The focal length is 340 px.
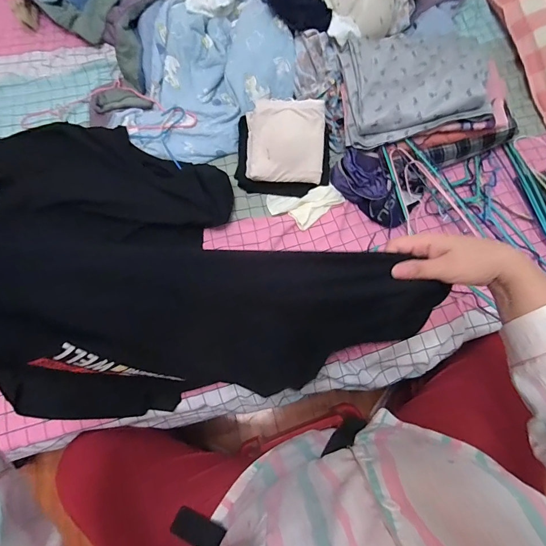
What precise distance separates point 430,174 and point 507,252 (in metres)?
0.383

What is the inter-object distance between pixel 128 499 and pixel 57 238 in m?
0.463

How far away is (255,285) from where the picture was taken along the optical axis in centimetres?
60.2

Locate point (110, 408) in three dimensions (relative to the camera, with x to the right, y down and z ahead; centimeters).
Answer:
(-27.9, 23.1, 58.4)

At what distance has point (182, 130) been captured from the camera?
772 mm

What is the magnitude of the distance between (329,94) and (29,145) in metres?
0.686

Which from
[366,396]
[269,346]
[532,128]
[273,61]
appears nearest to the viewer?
[269,346]

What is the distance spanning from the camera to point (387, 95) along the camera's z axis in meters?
0.702

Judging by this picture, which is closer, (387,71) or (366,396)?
(387,71)

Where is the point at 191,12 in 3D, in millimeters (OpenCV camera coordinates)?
(-189, -606, 790)

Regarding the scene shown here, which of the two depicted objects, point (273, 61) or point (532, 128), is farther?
point (532, 128)

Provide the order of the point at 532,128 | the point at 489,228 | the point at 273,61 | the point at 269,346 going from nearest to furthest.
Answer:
1. the point at 269,346
2. the point at 489,228
3. the point at 273,61
4. the point at 532,128

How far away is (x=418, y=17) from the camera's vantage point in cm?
86.7

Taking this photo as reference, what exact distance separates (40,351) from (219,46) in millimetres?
796

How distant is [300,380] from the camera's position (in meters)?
0.586

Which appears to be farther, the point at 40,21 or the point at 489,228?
the point at 40,21

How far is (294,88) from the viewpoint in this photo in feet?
2.541

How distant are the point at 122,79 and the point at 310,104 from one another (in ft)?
1.587

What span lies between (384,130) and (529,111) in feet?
1.400

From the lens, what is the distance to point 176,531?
1.503 feet

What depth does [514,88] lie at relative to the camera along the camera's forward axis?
87.9 centimetres

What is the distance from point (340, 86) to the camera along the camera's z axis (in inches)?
30.29

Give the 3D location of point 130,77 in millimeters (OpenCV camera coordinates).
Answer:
(-338, -464, 806)
